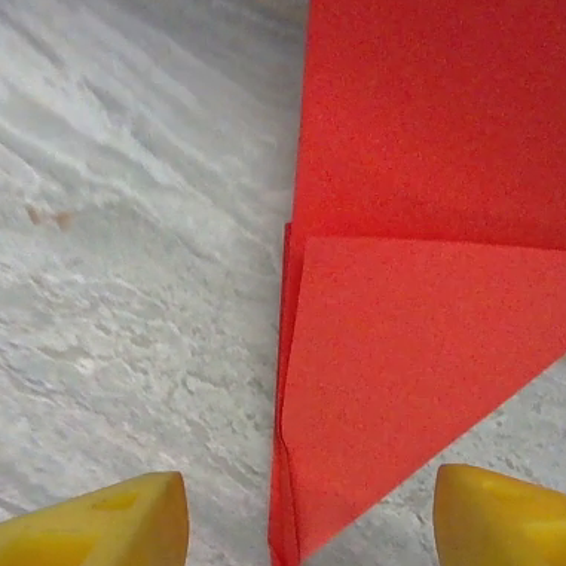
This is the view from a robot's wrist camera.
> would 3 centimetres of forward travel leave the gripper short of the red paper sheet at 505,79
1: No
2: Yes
2
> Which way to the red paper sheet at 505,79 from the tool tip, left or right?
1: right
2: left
1
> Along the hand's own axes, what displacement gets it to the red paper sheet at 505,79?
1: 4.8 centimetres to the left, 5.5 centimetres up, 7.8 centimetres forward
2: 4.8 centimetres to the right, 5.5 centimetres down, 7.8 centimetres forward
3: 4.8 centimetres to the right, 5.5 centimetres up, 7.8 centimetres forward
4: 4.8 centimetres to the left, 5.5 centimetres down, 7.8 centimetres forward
3
